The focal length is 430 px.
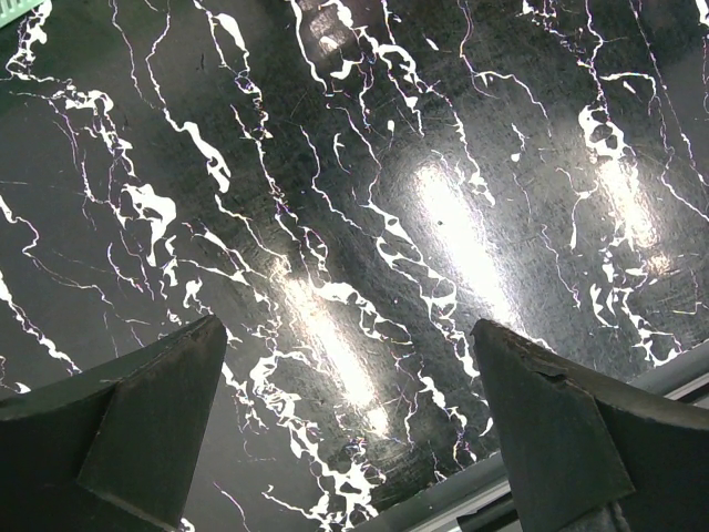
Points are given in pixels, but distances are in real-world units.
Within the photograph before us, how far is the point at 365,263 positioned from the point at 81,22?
0.245 meters

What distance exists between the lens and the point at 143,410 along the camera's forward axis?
0.092m

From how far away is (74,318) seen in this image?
1.018ft

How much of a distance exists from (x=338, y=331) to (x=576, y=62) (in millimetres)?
251

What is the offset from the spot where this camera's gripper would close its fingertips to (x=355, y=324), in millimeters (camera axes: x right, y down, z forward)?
(1, 20, 169)

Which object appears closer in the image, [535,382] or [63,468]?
[63,468]

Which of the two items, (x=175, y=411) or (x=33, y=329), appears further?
(x=33, y=329)

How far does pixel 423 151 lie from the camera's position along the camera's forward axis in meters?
0.300

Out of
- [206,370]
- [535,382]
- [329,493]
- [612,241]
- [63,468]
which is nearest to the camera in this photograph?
[63,468]

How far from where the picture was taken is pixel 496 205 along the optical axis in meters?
0.307

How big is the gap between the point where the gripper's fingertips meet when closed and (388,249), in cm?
16.6

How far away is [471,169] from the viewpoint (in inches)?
11.91

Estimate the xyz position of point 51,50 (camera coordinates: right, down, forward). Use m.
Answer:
(-0.201, -0.145, 0.282)

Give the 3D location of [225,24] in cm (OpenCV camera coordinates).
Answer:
(-8.6, -16.2, 28.3)

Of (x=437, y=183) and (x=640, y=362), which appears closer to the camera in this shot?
(x=437, y=183)

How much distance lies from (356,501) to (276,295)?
178mm

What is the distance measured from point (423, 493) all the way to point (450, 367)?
0.358 feet

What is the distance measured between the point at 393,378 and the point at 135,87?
27.3 cm

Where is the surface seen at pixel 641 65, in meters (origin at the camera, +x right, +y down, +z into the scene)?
(0.197, -0.141, 0.295)

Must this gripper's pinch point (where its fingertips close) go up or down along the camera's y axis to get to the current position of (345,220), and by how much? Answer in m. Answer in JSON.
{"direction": "up", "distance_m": 0.055}

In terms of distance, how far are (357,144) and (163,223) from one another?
14.6 cm

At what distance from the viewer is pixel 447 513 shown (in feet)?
1.168

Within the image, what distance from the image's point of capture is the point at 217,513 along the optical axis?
0.339m

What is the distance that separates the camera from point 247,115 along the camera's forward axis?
0.959 feet

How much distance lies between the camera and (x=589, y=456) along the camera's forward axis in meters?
0.077

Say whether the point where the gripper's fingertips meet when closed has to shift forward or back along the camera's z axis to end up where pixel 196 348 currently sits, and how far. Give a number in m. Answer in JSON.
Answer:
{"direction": "back", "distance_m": 0.027}

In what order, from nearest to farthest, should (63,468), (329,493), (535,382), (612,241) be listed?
(63,468)
(535,382)
(612,241)
(329,493)
